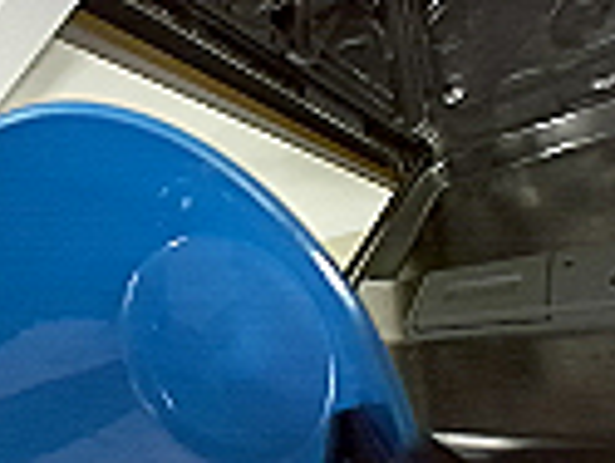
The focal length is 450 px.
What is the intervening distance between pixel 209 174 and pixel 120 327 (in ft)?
0.361

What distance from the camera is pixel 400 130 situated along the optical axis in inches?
28.42

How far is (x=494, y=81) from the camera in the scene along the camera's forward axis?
0.700 m

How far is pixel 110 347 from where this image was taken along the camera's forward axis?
0.623 ft

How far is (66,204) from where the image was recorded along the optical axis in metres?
0.154

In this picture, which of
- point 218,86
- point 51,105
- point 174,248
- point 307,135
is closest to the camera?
point 51,105

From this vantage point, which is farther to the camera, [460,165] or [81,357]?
[460,165]

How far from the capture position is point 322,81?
1.897 ft

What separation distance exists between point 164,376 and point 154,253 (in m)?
0.054

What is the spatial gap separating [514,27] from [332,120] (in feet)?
1.067

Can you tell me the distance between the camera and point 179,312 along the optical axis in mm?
178

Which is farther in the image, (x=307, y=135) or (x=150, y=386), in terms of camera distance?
(x=307, y=135)

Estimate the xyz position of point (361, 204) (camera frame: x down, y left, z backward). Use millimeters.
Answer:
(-47, -94, -777)

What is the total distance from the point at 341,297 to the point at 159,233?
104mm

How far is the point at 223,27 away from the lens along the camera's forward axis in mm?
458

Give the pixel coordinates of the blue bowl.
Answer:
(140,307)

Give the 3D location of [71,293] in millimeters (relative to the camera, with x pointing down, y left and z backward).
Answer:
(25, 97, -181)

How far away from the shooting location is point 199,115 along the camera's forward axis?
495 millimetres
